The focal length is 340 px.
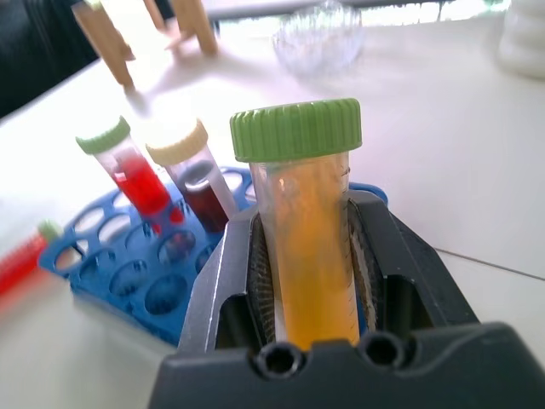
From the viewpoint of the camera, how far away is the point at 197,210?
21.2cm

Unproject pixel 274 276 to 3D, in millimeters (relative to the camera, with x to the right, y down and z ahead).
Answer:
(2, 21, 98)

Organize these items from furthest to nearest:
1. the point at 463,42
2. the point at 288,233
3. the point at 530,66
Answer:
the point at 463,42
the point at 530,66
the point at 288,233

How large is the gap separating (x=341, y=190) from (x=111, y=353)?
0.662ft

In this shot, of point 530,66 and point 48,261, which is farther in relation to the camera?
point 530,66

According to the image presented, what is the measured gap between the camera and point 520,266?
0.658ft

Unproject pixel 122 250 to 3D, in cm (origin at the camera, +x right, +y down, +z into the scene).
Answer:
(-9.5, 3.1, 21.9)

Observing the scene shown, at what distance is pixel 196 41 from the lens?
622 mm

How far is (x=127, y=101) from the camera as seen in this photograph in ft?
1.697

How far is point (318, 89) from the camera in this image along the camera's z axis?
40.1 centimetres

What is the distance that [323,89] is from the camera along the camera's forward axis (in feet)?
1.301

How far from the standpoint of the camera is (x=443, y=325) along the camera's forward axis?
0.203 ft

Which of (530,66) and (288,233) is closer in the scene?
(288,233)

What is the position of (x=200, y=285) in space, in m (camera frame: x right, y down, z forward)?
(-0.014, 0.017, 0.071)

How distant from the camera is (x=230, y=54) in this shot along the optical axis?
21.36 inches

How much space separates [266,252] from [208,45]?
57.3 centimetres

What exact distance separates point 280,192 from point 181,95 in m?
0.447

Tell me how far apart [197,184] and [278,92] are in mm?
256

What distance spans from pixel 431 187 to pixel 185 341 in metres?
0.243

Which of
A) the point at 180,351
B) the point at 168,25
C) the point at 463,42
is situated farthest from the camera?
the point at 168,25

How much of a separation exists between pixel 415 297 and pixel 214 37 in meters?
0.630

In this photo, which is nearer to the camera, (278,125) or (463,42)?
(278,125)

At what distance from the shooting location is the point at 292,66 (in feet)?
1.458
